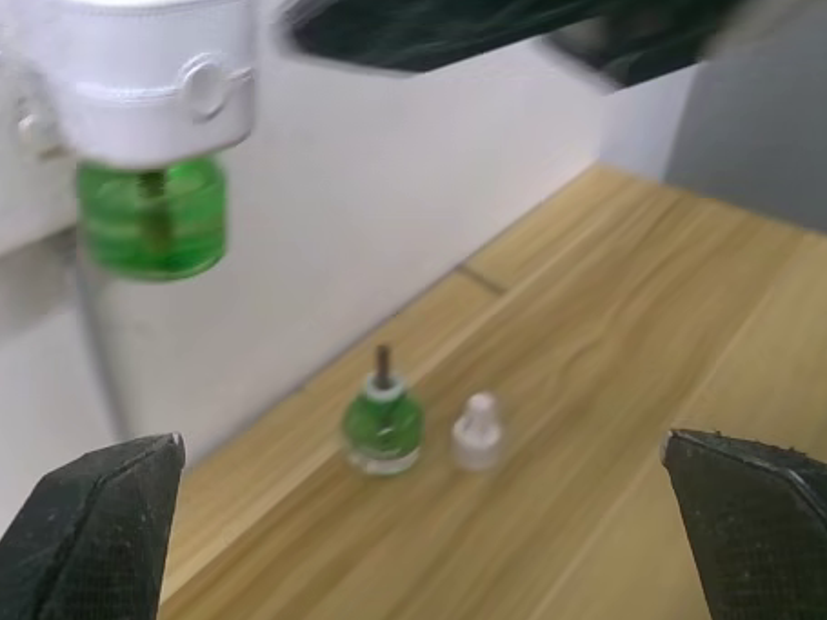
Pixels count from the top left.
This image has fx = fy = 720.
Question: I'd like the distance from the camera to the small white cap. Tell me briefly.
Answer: It's 38.4 centimetres away.

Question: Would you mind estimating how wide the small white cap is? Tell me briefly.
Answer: 2.7 centimetres

